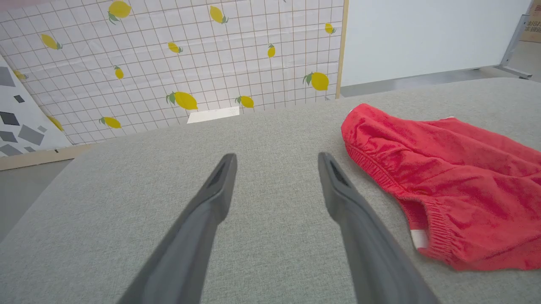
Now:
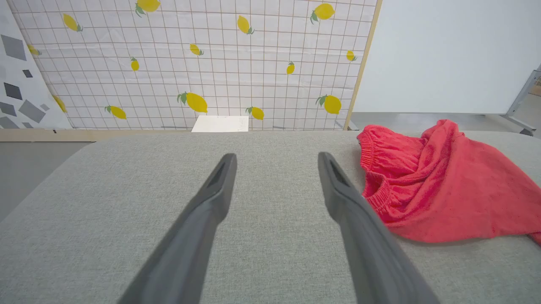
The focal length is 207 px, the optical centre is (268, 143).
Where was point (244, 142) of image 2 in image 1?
[226, 125]
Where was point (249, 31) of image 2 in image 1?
[223, 20]
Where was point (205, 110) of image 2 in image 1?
[195, 107]
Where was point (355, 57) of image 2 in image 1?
[334, 29]
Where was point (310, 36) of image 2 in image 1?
[285, 15]
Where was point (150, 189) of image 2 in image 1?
[139, 179]
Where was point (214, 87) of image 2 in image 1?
[199, 82]
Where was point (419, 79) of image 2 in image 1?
[405, 42]
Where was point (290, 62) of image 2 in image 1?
[270, 45]
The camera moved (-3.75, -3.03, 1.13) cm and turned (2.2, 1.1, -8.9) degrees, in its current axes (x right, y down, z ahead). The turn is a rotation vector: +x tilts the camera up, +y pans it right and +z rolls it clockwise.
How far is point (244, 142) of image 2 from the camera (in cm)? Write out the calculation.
Match in image 1: (226, 125)
Lens distortion: small
Corrected for the turn = (226, 125) rotated by (-2.2, -1.1, 8.9) degrees = (225, 126)
Disparity in x = 225 - 244 = -19 px
Pixels from centre = 225 - 268 = -43 px
Depth = (focal length · move right - pixels from centre · move ahead) / disparity = (207 · (-3.75) - (-43) · 1.13) / (-19) = (-776.25 - (-48.59)) / (-19) = -727.66 / (-19) = 38.3 cm
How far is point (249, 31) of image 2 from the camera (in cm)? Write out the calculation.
Match in image 1: (223, 20)
Lens distortion: small
Corrected for the turn = (223, 20) rotated by (-2.2, -1.1, 8.9) degrees = (239, 24)
Disparity in x = 239 - 249 = -10 px
Pixels from centre = 239 - 268 = -29 px
Depth = (focal length · move right - pixels from centre · move ahead) / disparity = (207 · (-3.75) - (-29) · 1.13) / (-10) = (-776.25 - (-32.77)) / (-10) = -743.48 / (-10) = 74.3 cm
